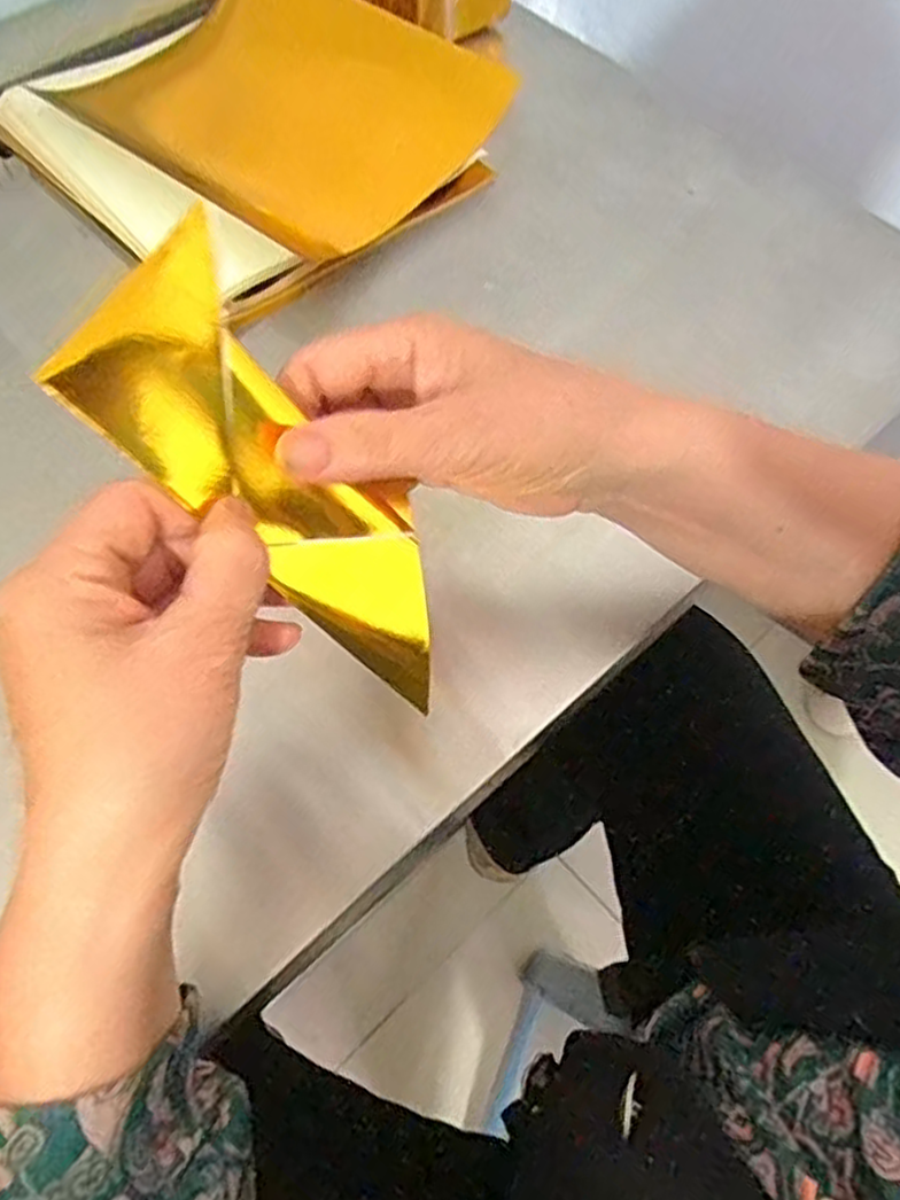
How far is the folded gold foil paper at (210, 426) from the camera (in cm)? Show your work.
Endpoints: (51, 355), (429, 703)
Actual size ≈ 17.6 cm
Size in the image = sqrt((429 - 51)^2 + (703 - 355)^2) = 514 px
Focal length ≈ 810 px
Depth = focal length * actual size / size in the image = 810 * 17.6 / 514 = 27.7 cm
